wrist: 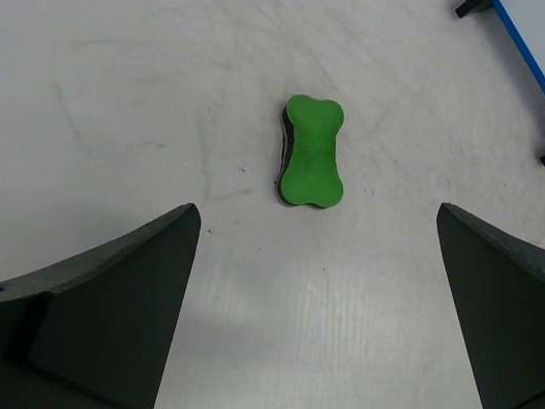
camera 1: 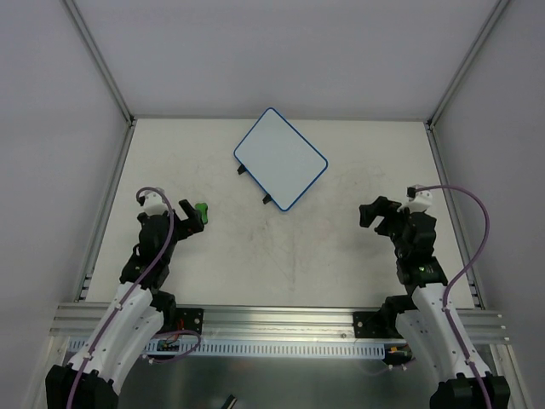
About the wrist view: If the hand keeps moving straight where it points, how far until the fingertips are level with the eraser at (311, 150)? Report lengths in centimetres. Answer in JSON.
{"answer_cm": 8.8}
